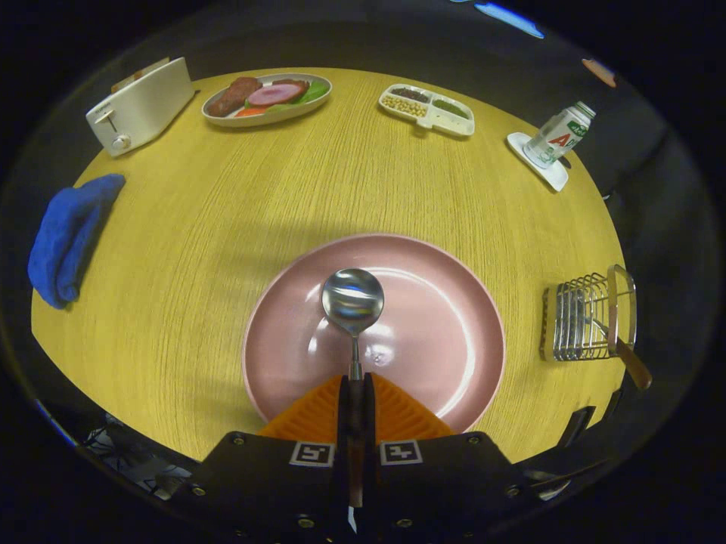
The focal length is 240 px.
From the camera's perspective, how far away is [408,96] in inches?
11.75

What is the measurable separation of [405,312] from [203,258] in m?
0.173

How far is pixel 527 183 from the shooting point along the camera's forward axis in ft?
0.969

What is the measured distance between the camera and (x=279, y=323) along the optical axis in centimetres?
15.6

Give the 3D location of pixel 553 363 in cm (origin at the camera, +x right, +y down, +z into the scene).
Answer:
(22.3, 12.0, 19.6)

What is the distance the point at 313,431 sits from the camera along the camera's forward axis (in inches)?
3.01

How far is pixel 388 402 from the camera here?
4.10 inches

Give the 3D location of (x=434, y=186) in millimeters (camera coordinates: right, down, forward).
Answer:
(80, -110, 248)

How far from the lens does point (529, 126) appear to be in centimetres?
40.9

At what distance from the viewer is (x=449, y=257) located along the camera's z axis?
18.1 centimetres

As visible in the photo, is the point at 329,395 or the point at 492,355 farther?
the point at 492,355

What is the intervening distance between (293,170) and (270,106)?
137 millimetres

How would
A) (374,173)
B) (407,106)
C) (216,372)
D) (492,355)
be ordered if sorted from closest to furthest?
(216,372) → (492,355) → (374,173) → (407,106)

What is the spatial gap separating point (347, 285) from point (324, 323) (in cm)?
3.6

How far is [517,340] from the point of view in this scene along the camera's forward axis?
19.9cm

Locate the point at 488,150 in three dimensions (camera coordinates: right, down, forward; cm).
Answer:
(20.3, -22.4, 30.5)

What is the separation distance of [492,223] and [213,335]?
302 mm

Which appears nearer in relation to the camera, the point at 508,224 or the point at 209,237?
the point at 209,237

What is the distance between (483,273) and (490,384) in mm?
120

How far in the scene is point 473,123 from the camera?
30.3cm

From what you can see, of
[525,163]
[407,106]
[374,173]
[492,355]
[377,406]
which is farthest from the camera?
[525,163]

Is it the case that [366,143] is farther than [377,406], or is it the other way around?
[366,143]

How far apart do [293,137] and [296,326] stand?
244 millimetres
